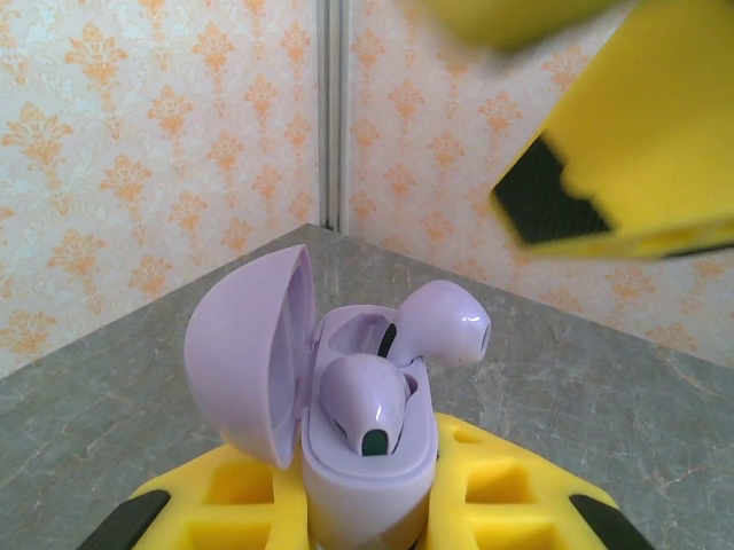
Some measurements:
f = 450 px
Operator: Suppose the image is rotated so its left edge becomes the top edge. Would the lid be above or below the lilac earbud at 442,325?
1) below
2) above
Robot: 2) above
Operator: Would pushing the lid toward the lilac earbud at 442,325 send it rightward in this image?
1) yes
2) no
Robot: 1) yes
